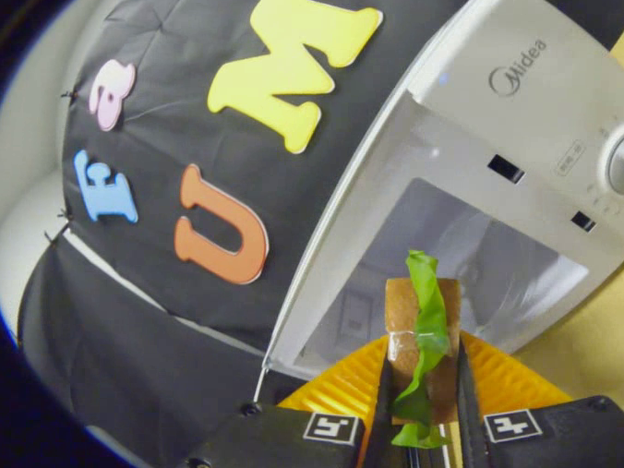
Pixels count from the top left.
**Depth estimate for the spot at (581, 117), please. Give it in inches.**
2.9

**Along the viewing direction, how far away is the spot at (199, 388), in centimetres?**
66.9

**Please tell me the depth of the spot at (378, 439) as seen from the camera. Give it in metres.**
0.066

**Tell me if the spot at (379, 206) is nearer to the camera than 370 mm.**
yes

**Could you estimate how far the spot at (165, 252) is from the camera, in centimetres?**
90.5

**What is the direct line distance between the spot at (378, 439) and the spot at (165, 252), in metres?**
0.985

